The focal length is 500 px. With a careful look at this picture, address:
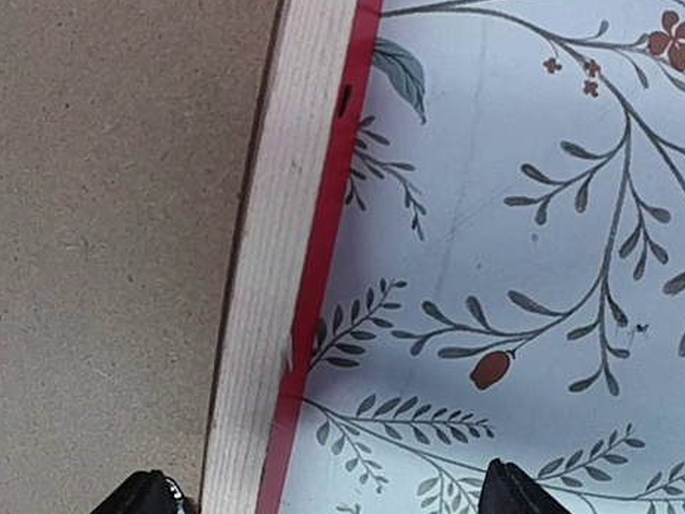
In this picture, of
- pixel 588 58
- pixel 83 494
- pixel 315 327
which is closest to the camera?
pixel 588 58

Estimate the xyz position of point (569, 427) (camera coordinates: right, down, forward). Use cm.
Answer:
(5.7, 4.3, 11.3)

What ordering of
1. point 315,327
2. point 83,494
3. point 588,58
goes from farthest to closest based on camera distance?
point 83,494
point 315,327
point 588,58

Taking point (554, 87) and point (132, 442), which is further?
point (132, 442)

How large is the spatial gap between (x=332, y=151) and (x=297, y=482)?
9.2 cm

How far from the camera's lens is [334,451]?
13.1cm

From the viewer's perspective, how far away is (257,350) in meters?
0.13

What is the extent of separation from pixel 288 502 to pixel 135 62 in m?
0.14

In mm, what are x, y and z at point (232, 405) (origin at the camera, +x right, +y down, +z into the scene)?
(-29, 40, 129)

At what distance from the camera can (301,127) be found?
4.63 inches

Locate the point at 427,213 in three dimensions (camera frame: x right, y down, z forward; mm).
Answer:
(20, -10, 119)

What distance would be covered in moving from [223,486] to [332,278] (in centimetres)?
6.8

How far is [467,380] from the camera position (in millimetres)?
120

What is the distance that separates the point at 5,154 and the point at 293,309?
12.0 cm

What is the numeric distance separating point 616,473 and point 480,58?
110 millimetres

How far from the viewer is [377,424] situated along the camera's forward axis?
127 mm

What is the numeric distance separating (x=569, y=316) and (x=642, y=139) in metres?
0.05

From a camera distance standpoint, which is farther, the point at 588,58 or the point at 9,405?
the point at 9,405

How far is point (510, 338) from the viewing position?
116 millimetres

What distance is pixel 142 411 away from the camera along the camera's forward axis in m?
0.14

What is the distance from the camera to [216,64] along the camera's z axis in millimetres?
126

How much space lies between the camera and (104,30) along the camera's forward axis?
13.3 cm

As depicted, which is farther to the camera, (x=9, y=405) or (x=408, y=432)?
(x=9, y=405)
